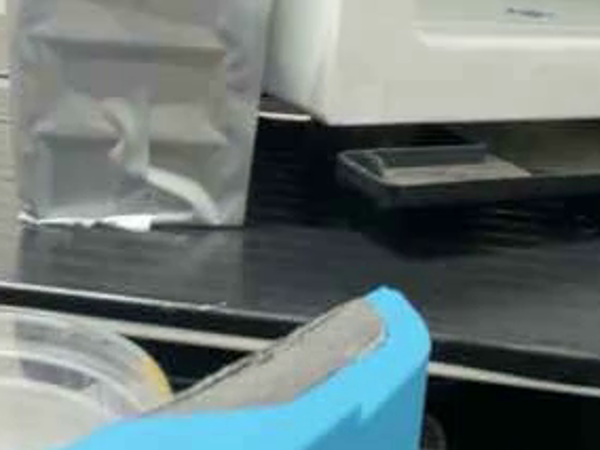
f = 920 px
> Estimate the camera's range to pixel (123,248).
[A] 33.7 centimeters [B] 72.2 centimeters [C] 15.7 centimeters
[A]
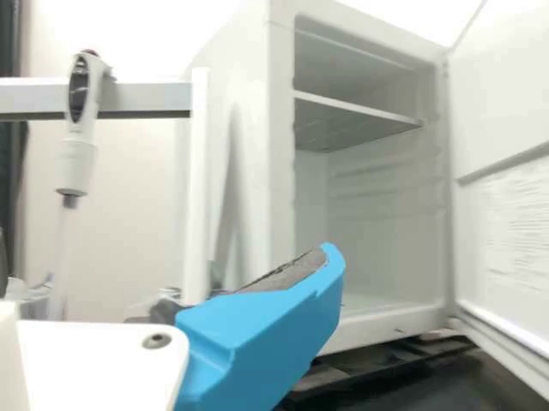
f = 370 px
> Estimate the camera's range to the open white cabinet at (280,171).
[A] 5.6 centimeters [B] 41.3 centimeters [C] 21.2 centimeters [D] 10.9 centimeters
[B]
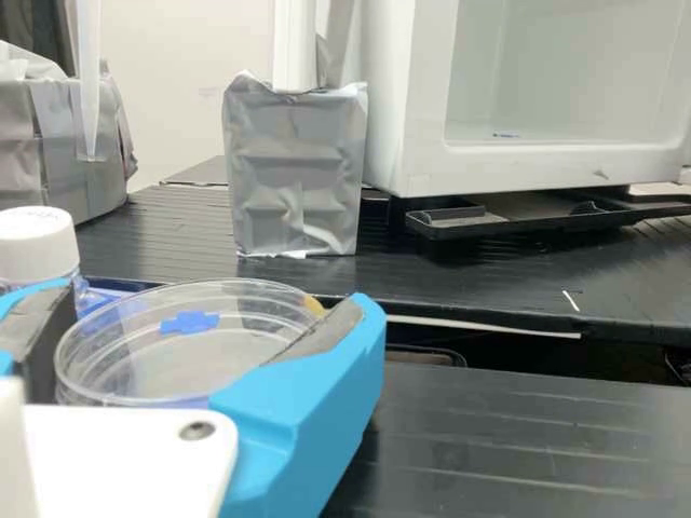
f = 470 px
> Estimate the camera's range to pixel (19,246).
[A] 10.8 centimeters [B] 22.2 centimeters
[B]
